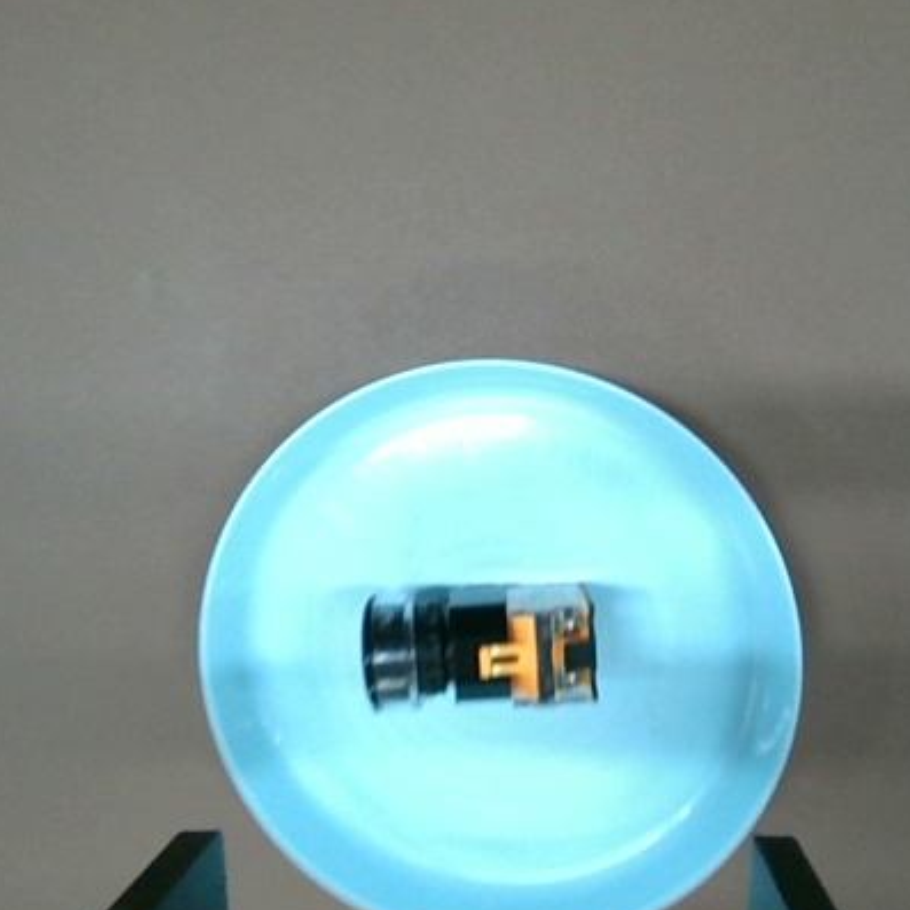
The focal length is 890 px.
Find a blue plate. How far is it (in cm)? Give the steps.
Pixel: (493, 824)
Endpoints: (200, 654), (798, 654)
Size in pixels = 798 − 200 = 598 px
Real size ≈ 18.4 cm
Depth = focal length × real size / size in pixels = 890 × 18.4 / 598 = 27.4 cm
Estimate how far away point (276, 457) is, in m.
0.27
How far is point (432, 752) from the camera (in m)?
0.29
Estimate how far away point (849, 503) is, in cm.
27.0
